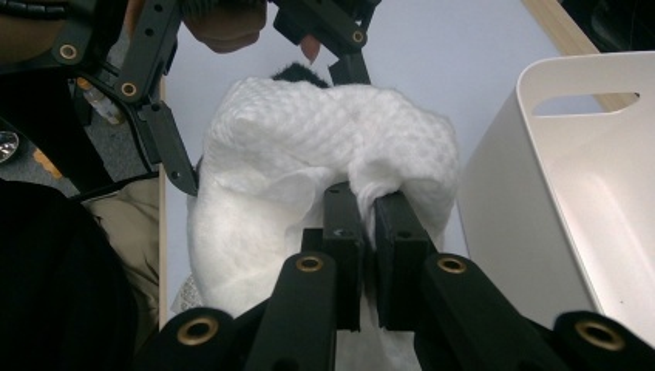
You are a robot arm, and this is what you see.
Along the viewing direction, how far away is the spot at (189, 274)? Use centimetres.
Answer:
30.7
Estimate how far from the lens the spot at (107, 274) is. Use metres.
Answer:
0.377
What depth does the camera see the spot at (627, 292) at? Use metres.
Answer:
0.293
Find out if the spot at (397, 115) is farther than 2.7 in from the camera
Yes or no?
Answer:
yes
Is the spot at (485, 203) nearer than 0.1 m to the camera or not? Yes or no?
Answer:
no
